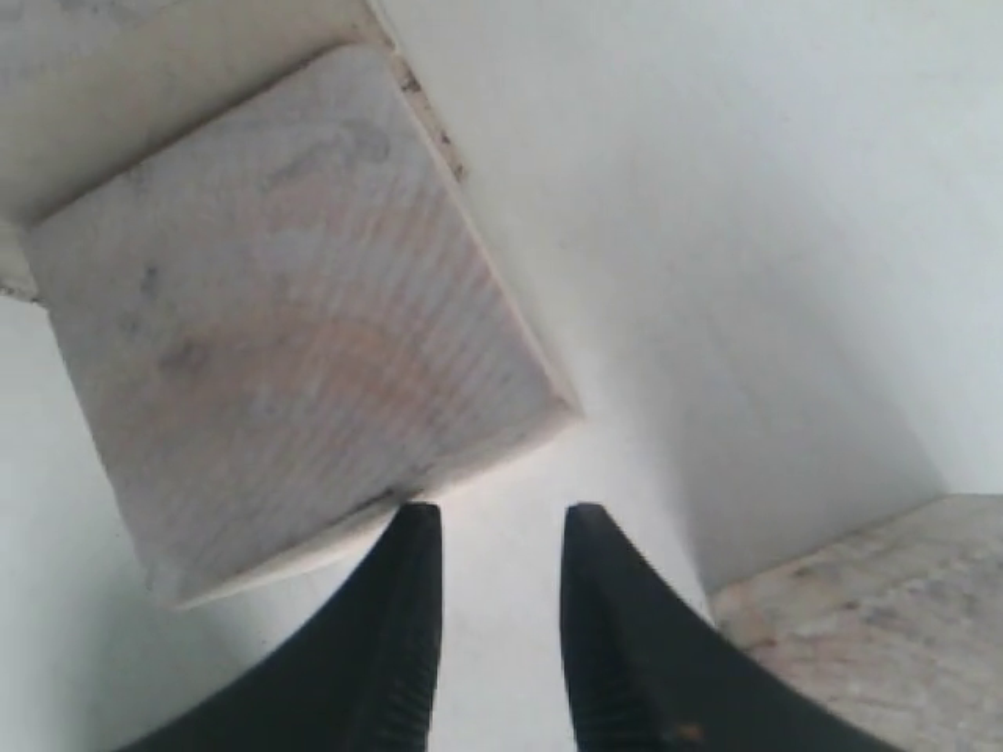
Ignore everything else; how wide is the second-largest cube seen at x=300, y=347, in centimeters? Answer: Close to 6.0 cm.
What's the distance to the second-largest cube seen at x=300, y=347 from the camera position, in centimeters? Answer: The camera is 10.3 cm from the second-largest cube seen at x=300, y=347.
